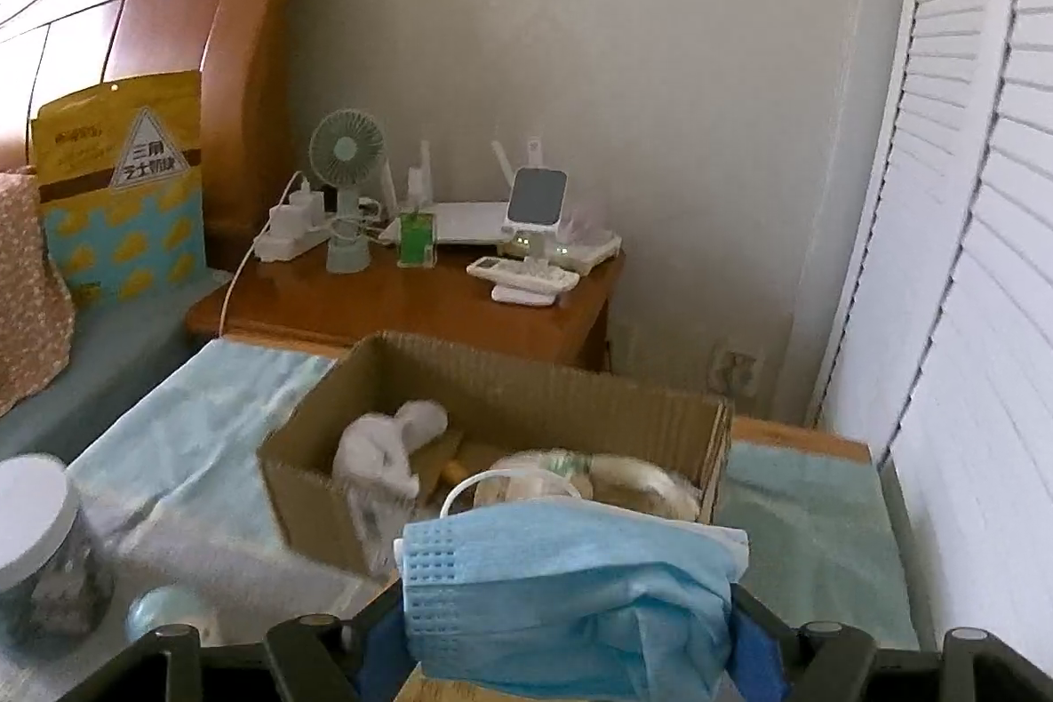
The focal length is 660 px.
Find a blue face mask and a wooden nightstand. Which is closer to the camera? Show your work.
Blue face mask: at (539, 597), depth ≈ 11.4 cm
Wooden nightstand: at (297, 304), depth ≈ 73.5 cm
Compare the depths: 11.4 < 73.5
Closer: blue face mask
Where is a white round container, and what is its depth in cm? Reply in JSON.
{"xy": [26, 569], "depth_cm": 23.2}
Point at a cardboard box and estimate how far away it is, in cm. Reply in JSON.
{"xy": [505, 404], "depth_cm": 40.8}
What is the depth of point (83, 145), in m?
0.624
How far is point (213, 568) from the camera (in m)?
0.329
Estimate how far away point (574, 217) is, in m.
0.906
